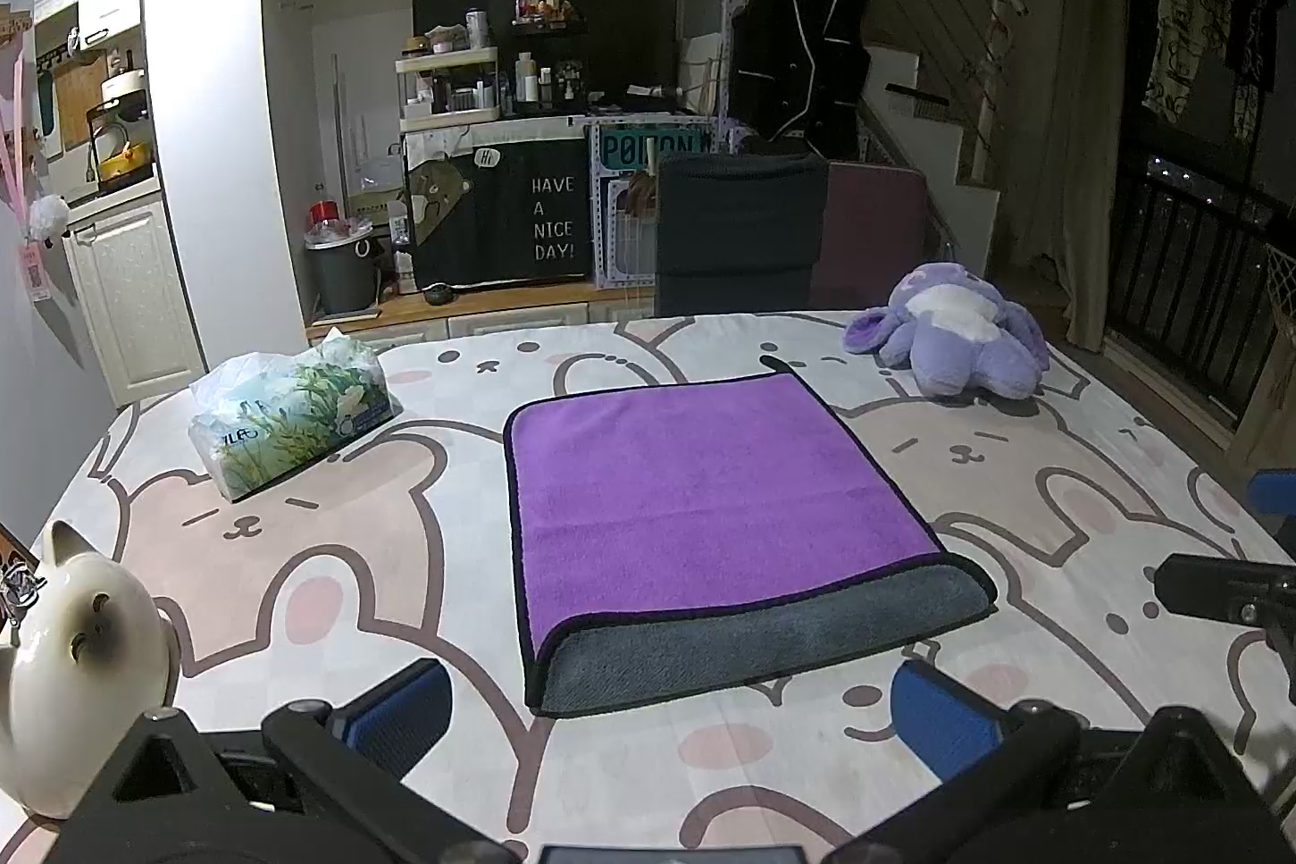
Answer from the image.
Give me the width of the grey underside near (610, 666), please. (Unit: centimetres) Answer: I'd say 3.9 cm.
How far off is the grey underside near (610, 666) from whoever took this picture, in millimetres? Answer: I'd say 355 mm.
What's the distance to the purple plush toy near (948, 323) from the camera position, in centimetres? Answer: 64.0 cm or so.
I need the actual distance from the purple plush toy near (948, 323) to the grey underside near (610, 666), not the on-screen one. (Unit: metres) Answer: Best guess: 0.515 m.
